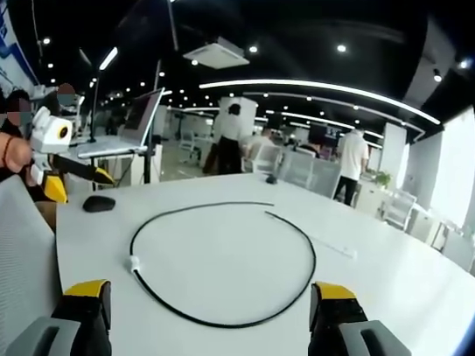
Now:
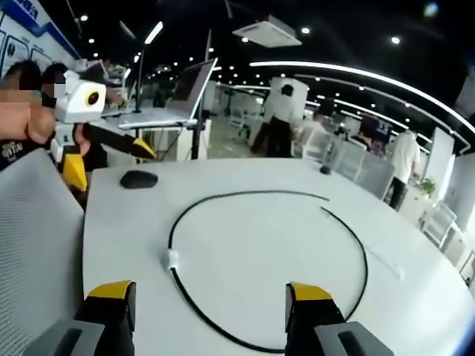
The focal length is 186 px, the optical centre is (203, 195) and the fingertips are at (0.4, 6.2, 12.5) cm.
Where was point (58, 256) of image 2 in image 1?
[38, 269]
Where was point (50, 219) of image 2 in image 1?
[28, 238]
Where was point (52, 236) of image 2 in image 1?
[31, 252]
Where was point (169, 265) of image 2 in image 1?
[132, 267]
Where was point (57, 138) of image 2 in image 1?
[37, 164]
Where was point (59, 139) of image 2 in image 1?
[39, 165]
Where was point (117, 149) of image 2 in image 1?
[81, 176]
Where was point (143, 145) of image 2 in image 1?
[103, 173]
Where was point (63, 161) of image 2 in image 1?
[44, 182]
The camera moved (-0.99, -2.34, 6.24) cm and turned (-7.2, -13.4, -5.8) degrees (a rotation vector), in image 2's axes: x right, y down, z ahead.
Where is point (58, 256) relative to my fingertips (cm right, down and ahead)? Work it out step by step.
Match in image 1: (38, 269)
Lens distortion: too large to triangulate
Estimated depth ≈ 20.2 cm
Right of the camera ≈ -21.6 cm
Down from the camera ≈ 9.1 cm
From the fingertips = (right, down, depth) - fingertips = (-21.6, 9.1, 20.2) - (0.4, 6.2, 12.5) = (-22.0, 2.9, 7.7) cm
Is that point where the fingertips would close? no
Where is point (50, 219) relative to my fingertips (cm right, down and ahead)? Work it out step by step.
Match in image 1: (28, 238)
Lens distortion: too large to triangulate
Estimated depth ≈ 22.1 cm
Right of the camera ≈ -24.6 cm
Down from the camera ≈ 3.8 cm
From the fingertips = (right, down, depth) - fingertips = (-24.6, 3.8, 22.1) - (0.4, 6.2, 12.5) = (-25.0, -2.4, 9.6) cm
Is that point where the fingertips would close? no
